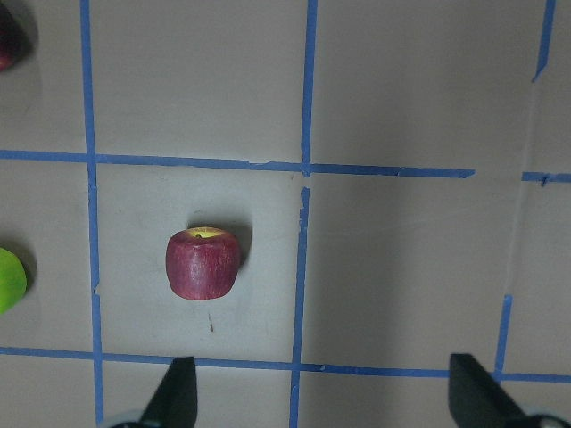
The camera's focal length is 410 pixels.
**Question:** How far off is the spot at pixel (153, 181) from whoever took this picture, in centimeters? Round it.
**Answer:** 46 centimeters

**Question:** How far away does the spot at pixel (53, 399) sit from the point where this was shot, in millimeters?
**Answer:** 515 millimeters

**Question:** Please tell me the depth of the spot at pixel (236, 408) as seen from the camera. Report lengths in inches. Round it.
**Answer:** 20 inches

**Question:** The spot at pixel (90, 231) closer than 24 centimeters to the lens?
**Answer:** no

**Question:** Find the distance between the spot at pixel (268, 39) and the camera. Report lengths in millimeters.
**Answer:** 435 millimeters

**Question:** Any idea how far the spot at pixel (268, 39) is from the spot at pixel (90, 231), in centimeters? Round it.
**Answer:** 29 centimeters

